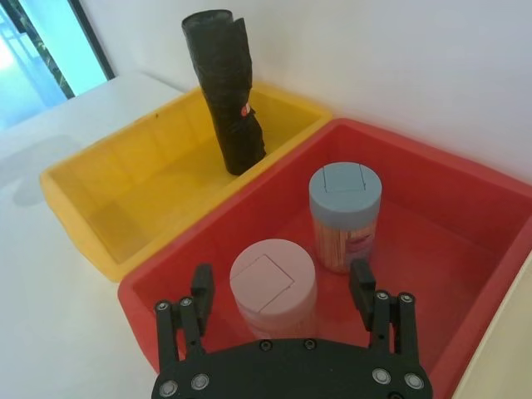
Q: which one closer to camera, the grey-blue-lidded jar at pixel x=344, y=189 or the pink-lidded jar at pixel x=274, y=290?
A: the pink-lidded jar
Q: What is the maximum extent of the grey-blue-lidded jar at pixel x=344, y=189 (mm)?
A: 88 mm
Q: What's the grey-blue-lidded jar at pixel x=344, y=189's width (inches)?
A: 1.7 in
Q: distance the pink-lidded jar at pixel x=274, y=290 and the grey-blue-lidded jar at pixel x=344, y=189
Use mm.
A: 86 mm
